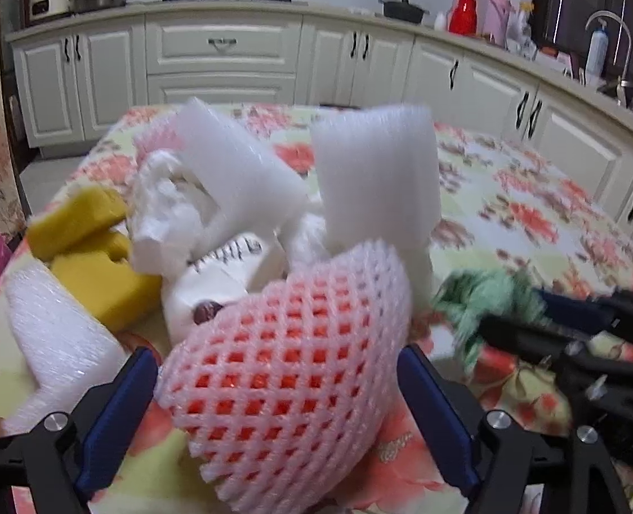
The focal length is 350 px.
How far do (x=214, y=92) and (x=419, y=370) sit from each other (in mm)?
1707

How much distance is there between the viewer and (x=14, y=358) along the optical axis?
139 mm

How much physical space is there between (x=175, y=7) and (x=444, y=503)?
68.70 inches

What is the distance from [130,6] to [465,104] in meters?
1.518

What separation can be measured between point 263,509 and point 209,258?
11.2 cm

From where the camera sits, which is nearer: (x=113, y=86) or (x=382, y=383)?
(x=382, y=383)

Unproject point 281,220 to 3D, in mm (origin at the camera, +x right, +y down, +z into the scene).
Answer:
(-20, -21, 199)

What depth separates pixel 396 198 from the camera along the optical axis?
15.8cm

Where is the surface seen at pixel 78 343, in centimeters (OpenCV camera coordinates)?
(-9.4, 3.5, 11.2)

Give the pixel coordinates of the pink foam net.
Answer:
(291, 374)

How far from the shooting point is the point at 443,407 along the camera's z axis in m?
0.085

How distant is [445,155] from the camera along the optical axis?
0.454 m

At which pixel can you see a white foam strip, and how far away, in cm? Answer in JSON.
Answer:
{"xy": [54, 334], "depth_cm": 11.1}

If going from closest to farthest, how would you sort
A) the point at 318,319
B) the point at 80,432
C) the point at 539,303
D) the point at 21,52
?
1. the point at 80,432
2. the point at 318,319
3. the point at 539,303
4. the point at 21,52

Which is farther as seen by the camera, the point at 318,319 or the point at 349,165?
the point at 349,165

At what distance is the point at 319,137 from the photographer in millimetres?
164

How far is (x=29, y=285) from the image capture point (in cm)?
12.4

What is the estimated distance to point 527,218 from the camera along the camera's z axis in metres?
0.359

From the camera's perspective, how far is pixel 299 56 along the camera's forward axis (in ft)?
4.826
